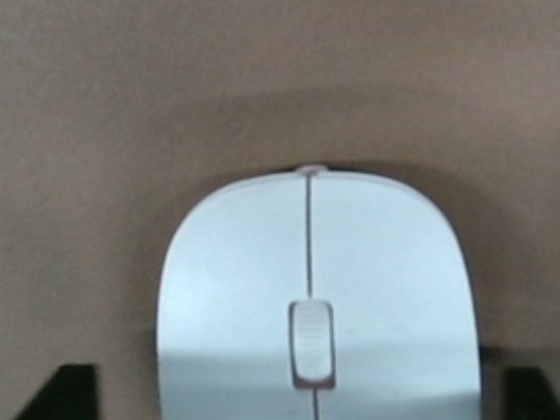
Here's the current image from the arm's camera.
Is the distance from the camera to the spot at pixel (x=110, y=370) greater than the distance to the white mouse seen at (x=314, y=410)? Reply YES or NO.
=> YES
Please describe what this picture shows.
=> The picture shows a pale computer mouse with a scroll wheel on a plain brown surface, with dark shapes at the lower left and lower right edges.
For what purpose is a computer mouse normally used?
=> It is normally used to move a pointer and select items on a computer screen.
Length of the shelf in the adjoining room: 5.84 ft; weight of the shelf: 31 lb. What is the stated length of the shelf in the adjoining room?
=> 5.84 ft
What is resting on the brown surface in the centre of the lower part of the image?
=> A white computer mouse is resting on the brown surface.
